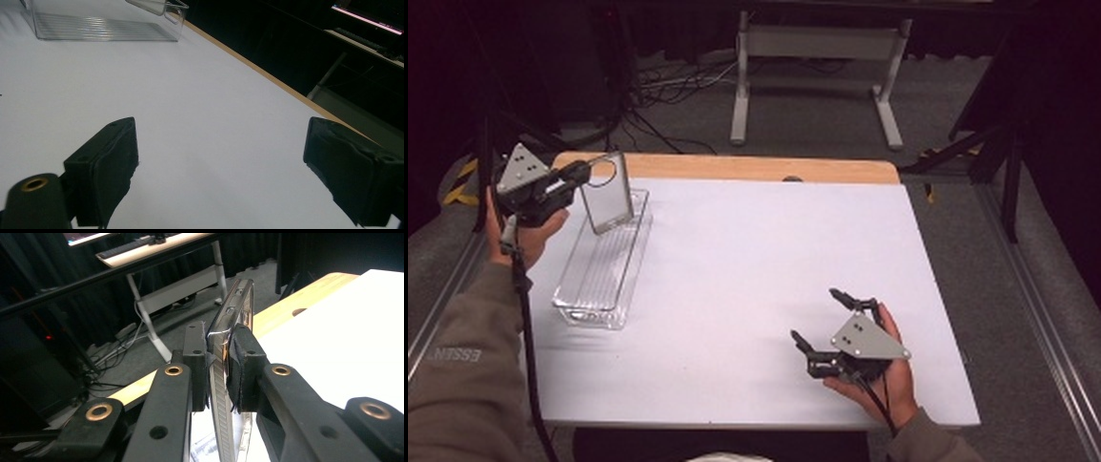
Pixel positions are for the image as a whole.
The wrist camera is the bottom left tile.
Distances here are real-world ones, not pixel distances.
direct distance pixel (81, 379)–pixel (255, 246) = 2.25 m
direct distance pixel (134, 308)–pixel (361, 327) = 1.89 m
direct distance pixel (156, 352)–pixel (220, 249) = 1.36 m
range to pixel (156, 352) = 1.67 m
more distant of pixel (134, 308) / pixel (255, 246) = pixel (255, 246)
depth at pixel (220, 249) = 2.21 m
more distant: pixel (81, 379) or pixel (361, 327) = pixel (81, 379)
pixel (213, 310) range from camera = 1.96 m
